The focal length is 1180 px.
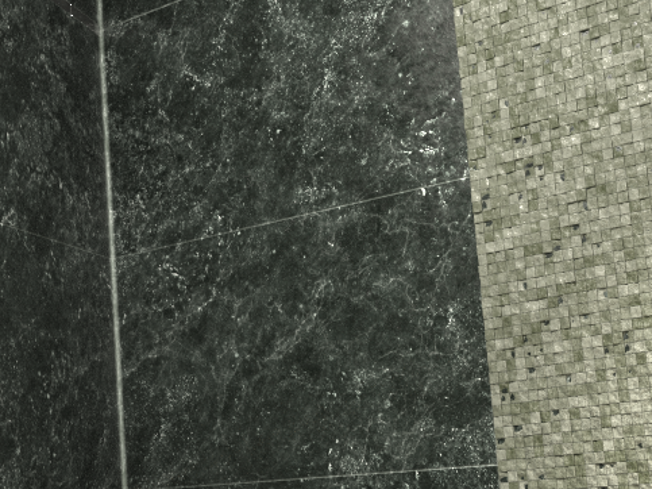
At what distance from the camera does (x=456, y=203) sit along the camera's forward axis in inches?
89.4

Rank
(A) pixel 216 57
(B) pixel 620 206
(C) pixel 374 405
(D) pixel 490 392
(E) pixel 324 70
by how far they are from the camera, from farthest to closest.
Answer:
(A) pixel 216 57 → (E) pixel 324 70 → (C) pixel 374 405 → (D) pixel 490 392 → (B) pixel 620 206

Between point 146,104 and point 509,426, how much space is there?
1.24 m

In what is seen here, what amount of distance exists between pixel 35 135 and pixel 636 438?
4.67 feet

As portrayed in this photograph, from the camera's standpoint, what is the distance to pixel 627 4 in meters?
2.06

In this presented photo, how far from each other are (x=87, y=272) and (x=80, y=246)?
0.06 meters

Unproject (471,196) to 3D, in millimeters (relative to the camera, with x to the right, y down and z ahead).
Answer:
(279, -92, 2243)

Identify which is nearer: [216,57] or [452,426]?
[452,426]

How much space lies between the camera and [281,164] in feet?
8.47

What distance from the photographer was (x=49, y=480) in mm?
2491

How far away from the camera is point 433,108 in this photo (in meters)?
2.33

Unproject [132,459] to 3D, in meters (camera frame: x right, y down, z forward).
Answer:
(-0.44, 0.50, 2.81)

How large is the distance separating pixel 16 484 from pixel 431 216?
95cm

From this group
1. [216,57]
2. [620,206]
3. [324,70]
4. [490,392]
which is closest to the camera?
[620,206]

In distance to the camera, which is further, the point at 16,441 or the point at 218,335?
the point at 218,335

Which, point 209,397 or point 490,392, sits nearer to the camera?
point 490,392

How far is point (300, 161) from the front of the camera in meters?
2.55

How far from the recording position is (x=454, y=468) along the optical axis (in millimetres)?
2221

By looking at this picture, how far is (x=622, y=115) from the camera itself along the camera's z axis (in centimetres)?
204

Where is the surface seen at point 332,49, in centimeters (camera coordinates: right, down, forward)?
(2, -41, 251)

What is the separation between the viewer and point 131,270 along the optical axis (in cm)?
287

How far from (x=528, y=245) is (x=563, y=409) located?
31 centimetres

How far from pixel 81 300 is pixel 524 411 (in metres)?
1.10
